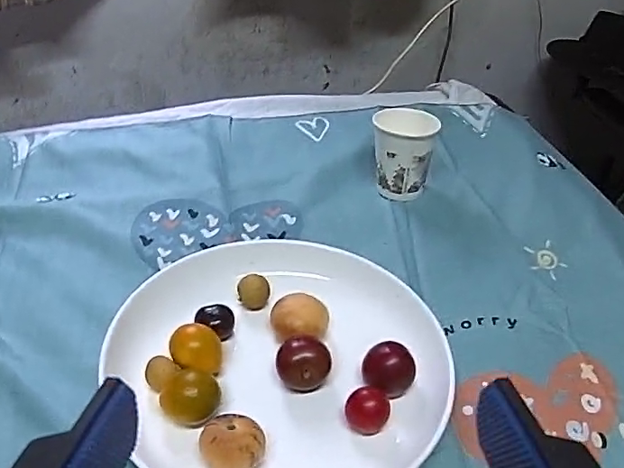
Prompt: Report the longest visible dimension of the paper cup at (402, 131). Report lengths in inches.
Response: 3.9 in or so.

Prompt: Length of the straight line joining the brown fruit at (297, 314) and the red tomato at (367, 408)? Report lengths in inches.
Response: Approximately 3.7 in.

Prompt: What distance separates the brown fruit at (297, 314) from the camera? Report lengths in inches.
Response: Its depth is about 16.4 in.

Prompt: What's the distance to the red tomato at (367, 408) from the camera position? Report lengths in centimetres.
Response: Approximately 35.7 cm.

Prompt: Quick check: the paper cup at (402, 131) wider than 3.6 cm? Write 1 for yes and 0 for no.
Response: 1

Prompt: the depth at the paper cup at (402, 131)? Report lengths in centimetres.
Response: It's roughly 54.6 cm from the lens.

